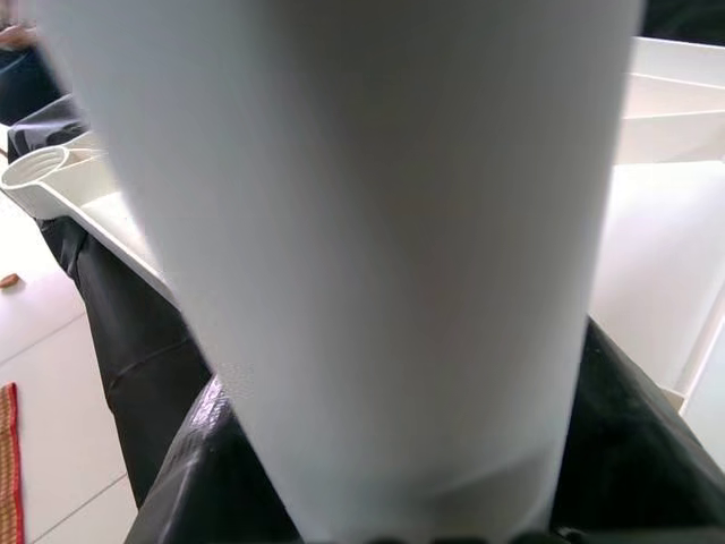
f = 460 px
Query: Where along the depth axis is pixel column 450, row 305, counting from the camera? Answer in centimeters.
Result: 5 centimeters
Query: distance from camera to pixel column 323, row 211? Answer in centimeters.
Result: 5 centimeters
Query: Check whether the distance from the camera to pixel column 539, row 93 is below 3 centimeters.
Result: No
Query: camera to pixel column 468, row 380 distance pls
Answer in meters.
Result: 0.06 meters
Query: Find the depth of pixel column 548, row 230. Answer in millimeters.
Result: 52 millimeters
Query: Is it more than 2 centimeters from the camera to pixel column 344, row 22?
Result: Yes
